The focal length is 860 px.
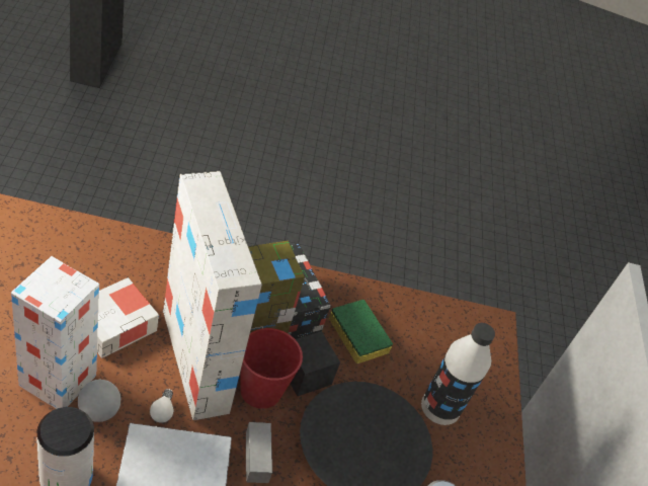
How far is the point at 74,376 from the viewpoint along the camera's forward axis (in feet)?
3.732

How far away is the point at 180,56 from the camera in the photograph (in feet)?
9.300

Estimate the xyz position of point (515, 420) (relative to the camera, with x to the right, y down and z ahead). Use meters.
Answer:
(0.294, 0.272, 1.316)

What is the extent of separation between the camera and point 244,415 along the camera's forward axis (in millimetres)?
1220

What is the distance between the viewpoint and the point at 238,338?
1.079 metres

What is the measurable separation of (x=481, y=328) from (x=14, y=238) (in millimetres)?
737

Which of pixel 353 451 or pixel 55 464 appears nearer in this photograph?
pixel 55 464

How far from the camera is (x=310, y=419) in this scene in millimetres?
1216

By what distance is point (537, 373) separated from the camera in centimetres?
223.8

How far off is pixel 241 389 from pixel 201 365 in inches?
5.44

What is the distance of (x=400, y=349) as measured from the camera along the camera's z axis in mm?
1361

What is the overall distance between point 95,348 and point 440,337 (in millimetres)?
554

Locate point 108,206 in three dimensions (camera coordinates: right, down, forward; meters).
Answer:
(-0.584, -0.100, 2.315)

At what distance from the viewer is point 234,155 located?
2.560 m

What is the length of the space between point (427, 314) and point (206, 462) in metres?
0.471

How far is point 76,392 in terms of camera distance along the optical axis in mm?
1173

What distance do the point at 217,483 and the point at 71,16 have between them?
1757mm

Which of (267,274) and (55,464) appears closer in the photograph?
(55,464)

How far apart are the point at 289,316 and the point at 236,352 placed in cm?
15.3

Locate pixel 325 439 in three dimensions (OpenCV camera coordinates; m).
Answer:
(0.002, 0.280, 1.216)
